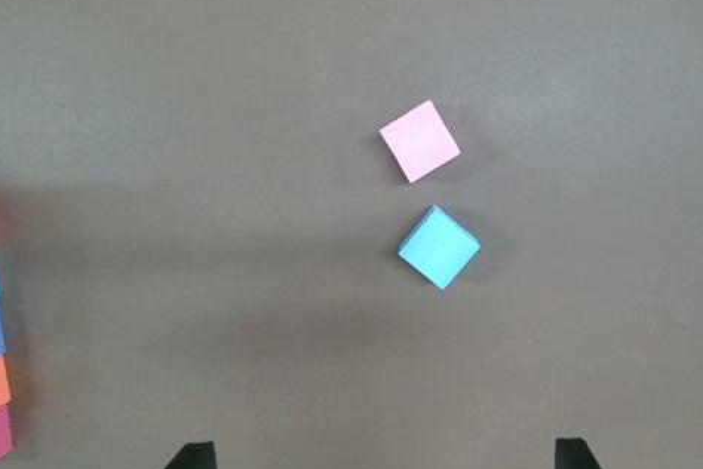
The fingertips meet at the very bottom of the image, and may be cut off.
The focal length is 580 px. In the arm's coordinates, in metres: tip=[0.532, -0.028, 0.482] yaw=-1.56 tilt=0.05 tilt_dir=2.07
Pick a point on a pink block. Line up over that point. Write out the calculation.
Pink block: at (418, 141)
Where the gripper would land: (427, 242)
Error right in the picture ≈ -0.008 m
Error up in the picture ≈ 0.101 m
Picture right, in the arm's axes = (cos(yaw), sin(yaw)) = (cos(-1.56), sin(-1.56)) = (0.011, -1.000)
Picture up, in the arm's axes = (-sin(yaw), cos(yaw)) = (1.000, 0.011)
Move = error right × picture right + error up × picture up = -0.008 × (0.011, -1.000) + 0.101 × (1.000, 0.011) = (0.101, 0.009) m
Target = tip + move = (0.532, -0.028) + (0.101, 0.009) = (0.633, -0.019) m
Distance to move = √(0.101² + 0.009²) = 0.101 m
Lined up already (within 0.02 m)? 0.101 ≥ 0.02, so no
